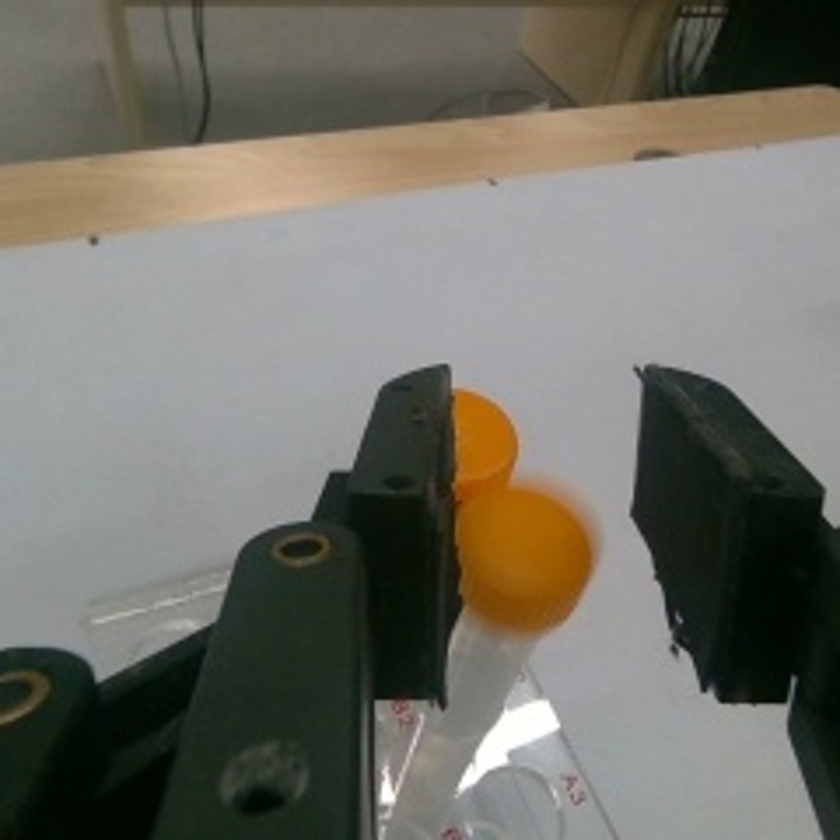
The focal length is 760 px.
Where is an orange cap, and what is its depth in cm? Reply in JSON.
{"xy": [523, 533], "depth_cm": 9.5}
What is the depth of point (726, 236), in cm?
40.6
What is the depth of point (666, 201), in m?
0.421
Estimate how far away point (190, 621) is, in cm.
21.8
